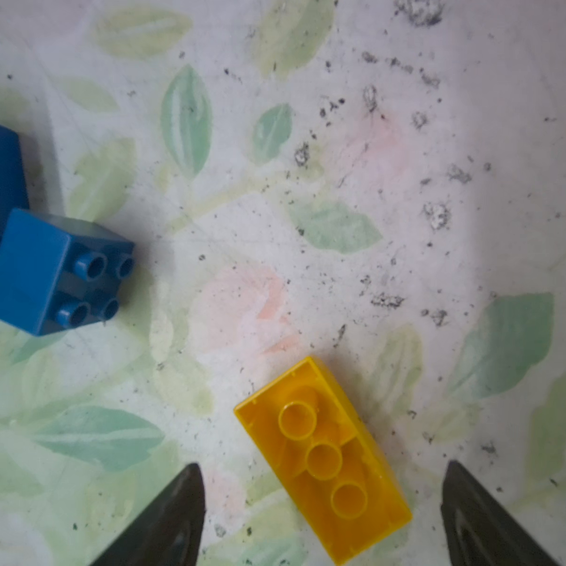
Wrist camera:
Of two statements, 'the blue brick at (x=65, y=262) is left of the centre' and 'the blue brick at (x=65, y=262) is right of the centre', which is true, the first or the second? the first
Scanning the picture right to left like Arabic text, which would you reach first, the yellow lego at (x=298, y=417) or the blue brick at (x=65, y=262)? the yellow lego
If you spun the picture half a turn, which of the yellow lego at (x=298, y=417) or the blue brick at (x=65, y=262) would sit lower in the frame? the blue brick
